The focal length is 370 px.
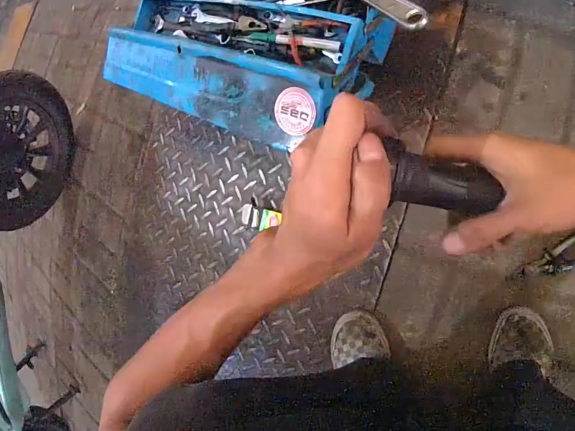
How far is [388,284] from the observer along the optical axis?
56.1 centimetres

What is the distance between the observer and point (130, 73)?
2.001 feet

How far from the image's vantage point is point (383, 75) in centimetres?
56.0

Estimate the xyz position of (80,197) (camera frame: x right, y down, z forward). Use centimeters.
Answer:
(-62.6, -2.7, 96.2)

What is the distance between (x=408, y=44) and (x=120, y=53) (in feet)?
1.80

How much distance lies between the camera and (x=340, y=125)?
0.620 feet

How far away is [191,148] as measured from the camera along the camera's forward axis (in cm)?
75.0

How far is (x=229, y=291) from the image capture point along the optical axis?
0.904 feet

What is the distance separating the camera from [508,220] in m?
0.21

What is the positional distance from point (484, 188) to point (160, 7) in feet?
2.41

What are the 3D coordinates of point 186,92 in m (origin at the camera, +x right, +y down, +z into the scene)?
(-0.166, -0.183, 0.534)

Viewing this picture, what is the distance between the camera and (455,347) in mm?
505

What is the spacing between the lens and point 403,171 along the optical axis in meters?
0.21

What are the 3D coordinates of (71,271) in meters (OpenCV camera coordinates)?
(-0.694, 0.197, 1.002)

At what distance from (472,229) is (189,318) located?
22.8cm
